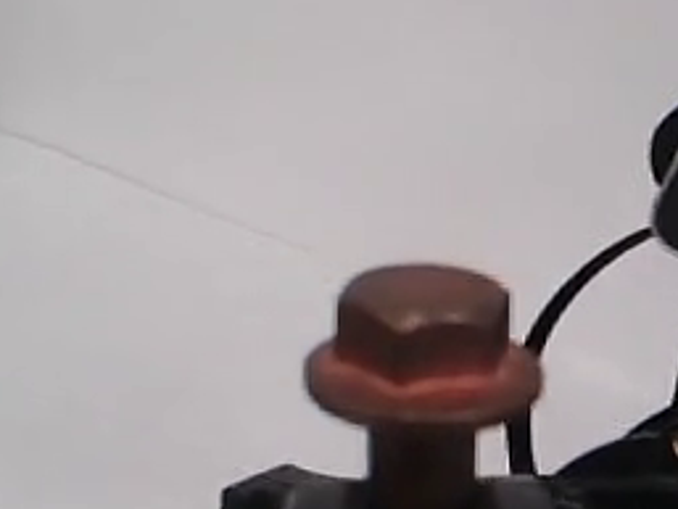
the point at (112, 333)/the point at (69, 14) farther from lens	point at (69, 14)
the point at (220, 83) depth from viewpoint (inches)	29.7
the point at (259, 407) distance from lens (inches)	25.6
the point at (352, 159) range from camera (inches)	29.2
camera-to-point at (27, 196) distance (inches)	30.2
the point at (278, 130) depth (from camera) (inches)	29.6
